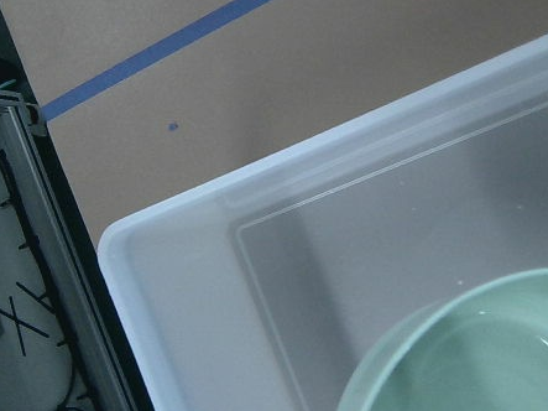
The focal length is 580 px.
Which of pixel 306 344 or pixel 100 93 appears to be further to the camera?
pixel 100 93

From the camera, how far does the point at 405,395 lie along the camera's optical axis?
0.221 m

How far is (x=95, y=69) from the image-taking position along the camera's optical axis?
344 mm

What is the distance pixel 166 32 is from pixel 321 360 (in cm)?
20.1

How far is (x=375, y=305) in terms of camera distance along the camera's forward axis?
0.977 ft

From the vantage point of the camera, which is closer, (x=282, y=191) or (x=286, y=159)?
(x=286, y=159)

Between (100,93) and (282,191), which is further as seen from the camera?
(100,93)

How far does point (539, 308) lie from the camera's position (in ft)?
0.699

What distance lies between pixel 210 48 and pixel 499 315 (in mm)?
202

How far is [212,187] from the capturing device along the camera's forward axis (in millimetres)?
223

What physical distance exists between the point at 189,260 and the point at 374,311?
0.352ft

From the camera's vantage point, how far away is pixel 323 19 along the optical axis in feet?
0.970

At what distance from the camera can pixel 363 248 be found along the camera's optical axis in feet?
0.976

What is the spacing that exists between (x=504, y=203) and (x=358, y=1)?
124mm

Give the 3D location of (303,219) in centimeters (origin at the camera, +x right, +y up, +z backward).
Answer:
(1.6, -0.8, -30.7)

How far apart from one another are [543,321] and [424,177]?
0.092 m

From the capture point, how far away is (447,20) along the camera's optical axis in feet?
0.902

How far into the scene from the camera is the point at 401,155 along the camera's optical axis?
0.285m

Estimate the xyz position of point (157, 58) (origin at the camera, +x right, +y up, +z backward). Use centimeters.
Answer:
(-6.7, 8.4, -32.9)

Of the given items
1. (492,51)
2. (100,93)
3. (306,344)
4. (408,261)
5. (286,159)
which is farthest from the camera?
(100,93)

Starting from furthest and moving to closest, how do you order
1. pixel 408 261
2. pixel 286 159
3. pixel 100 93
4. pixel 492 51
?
pixel 100 93
pixel 408 261
pixel 492 51
pixel 286 159

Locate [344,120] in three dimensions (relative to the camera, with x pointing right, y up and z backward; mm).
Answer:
(37, 44, -296)
